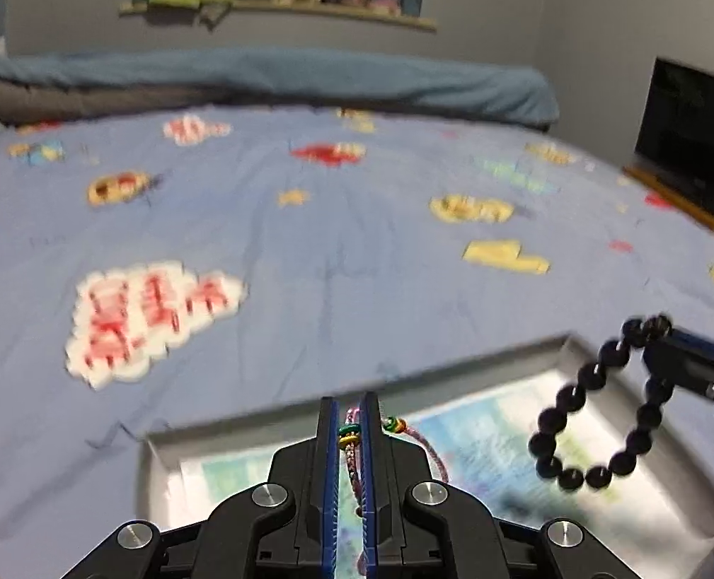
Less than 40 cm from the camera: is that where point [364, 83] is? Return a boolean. False
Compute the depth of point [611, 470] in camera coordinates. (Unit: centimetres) About 16.3 cm
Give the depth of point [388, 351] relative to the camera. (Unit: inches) About 12.6 in
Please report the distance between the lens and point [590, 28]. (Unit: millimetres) About 1697 mm
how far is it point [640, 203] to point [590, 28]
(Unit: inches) About 64.1 in
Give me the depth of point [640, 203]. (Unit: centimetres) About 73.7 cm
